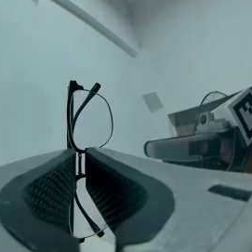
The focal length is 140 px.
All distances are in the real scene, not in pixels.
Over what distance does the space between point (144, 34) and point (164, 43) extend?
0.313m

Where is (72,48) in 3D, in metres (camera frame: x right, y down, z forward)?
(-0.300, -0.463, 0.708)

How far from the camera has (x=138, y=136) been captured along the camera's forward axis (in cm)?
125.3

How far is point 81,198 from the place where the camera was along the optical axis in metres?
0.649

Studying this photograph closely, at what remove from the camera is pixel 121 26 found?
50.48 inches

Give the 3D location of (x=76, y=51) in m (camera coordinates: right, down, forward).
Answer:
(-0.282, -0.446, 0.732)

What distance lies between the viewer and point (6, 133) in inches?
15.04

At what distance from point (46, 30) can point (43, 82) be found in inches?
12.73

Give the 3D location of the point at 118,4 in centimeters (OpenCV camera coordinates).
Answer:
(1.7, -154.1, 140.8)

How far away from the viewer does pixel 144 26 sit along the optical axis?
5.242 feet

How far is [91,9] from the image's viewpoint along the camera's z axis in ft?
2.817

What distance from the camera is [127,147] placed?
108.0 centimetres

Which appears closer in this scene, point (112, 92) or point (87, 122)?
point (87, 122)

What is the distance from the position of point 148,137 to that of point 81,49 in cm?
101.2

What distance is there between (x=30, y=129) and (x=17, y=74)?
232 mm

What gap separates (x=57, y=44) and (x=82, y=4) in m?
0.504

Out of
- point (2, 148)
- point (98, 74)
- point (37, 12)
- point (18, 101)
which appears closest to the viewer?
point (2, 148)

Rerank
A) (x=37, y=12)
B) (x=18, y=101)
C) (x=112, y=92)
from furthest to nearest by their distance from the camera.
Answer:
(x=112, y=92), (x=37, y=12), (x=18, y=101)

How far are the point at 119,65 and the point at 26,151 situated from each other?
1.024 metres

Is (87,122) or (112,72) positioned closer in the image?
(87,122)

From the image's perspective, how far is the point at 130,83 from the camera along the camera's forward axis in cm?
129.8

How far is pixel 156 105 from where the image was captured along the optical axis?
149.5 cm

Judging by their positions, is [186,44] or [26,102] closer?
[26,102]
